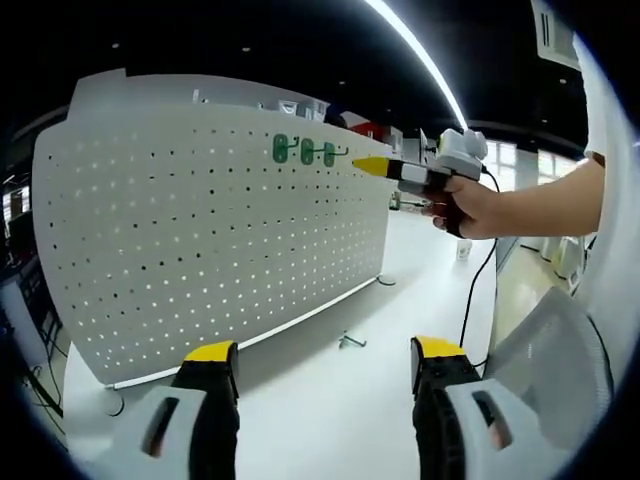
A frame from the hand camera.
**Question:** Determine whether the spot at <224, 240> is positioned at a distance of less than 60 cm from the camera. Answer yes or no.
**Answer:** yes

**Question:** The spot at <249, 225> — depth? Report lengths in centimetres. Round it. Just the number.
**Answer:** 28

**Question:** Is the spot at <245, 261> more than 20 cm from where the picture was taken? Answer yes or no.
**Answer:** yes

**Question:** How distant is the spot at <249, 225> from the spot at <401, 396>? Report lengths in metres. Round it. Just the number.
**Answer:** 0.33

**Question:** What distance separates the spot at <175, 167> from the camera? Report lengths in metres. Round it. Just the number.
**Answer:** 0.19

